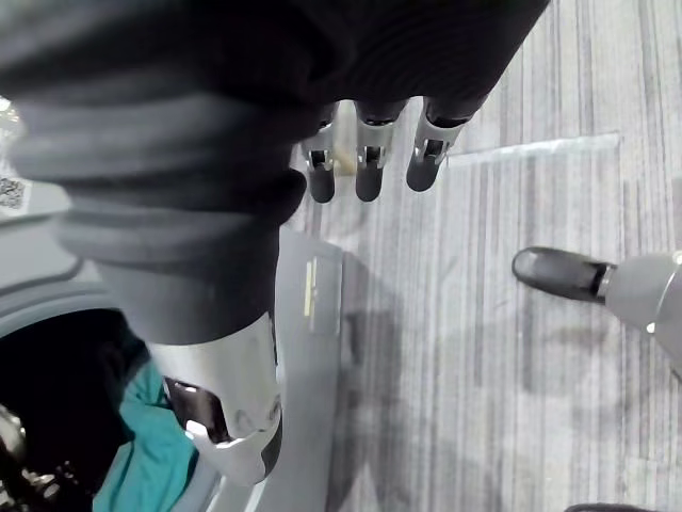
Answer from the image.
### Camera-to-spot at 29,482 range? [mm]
About 304 mm.

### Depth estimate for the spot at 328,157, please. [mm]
About 144 mm.

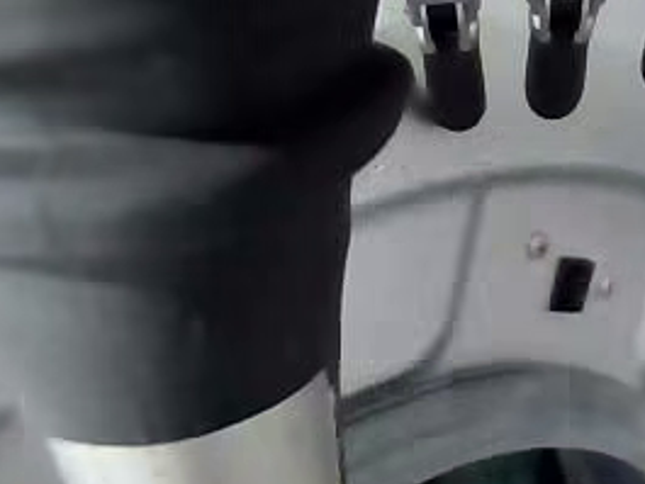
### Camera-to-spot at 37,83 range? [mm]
About 47 mm.

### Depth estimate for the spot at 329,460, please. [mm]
About 65 mm.

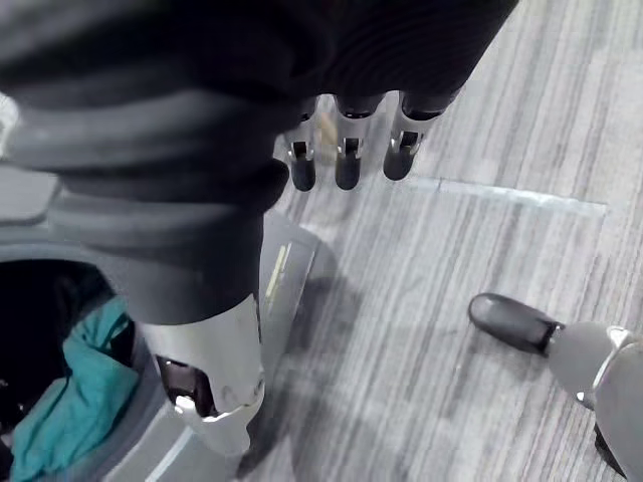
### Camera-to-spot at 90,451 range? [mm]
About 355 mm.

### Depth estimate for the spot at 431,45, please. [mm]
About 69 mm.

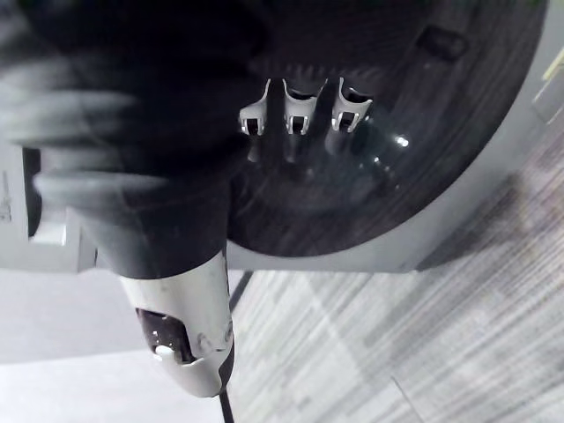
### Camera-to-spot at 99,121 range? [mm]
About 80 mm.

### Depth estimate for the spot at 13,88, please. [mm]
About 75 mm.

